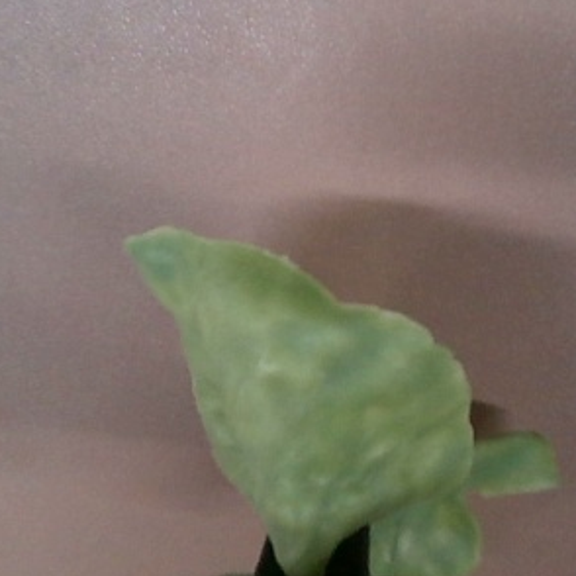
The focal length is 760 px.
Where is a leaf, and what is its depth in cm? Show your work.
Location: (314, 416)
Endpoints: (231, 241), (399, 510)
Apparent size = √((399 − 231)² + (510 − 241)²) = 317 px
True size ≈ 6.0 cm
Distance from the camera = focal length × true size / apparent size = 760 × 6.0 / 317 = 14.4 cm
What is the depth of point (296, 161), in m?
0.192
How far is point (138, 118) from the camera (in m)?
0.192
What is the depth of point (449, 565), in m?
0.161
